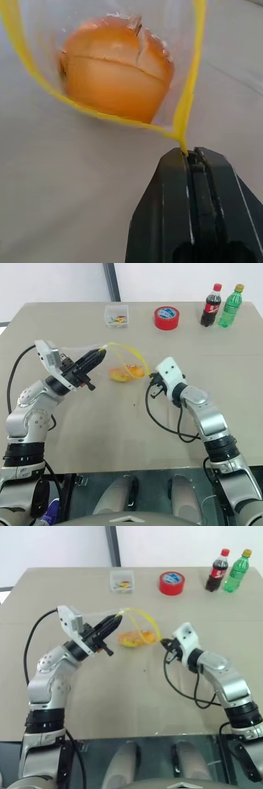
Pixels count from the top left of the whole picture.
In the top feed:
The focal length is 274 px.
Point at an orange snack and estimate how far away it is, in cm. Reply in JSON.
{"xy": [115, 68], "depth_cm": 13.2}
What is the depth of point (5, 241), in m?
0.123
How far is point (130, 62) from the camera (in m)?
0.131
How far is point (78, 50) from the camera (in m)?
0.137
